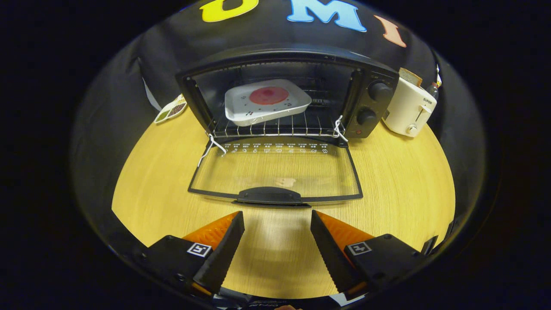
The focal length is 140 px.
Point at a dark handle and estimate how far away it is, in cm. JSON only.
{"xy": [269, 196], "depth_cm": 16.6}
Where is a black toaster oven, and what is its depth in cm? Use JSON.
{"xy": [370, 103], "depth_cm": 16.6}
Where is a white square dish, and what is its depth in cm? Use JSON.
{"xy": [264, 103], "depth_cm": 22.0}
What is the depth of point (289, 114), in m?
0.202
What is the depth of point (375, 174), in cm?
21.5
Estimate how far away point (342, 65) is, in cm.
12.4
